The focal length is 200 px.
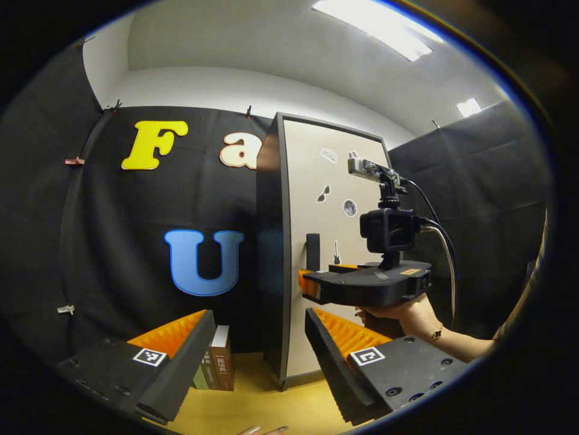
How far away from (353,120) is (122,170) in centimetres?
198.0

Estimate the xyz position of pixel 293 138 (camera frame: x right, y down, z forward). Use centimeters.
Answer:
(1.7, -23.7, 47.1)

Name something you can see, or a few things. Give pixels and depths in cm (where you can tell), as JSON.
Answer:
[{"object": "wooden table", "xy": [260, 402]}, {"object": "pale door", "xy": [332, 199], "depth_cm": 47.0}, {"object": "handle", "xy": [312, 251], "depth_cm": 39.8}]

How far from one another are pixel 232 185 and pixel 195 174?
179 mm

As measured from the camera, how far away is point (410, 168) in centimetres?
122.5

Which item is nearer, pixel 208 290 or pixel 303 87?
pixel 208 290

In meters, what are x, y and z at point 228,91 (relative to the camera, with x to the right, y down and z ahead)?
(-0.361, -0.969, 0.992)

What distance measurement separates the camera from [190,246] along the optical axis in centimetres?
68.4

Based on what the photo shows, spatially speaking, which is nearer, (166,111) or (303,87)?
(166,111)

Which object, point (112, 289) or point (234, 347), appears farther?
point (234, 347)

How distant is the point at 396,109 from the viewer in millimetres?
1998

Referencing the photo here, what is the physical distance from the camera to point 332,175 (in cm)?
48.6

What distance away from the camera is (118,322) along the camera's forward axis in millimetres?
431

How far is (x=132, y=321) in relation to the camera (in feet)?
1.551

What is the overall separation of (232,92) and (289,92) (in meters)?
0.552

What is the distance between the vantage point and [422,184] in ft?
3.712

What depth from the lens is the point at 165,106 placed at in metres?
0.723

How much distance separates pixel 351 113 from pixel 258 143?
1375 mm
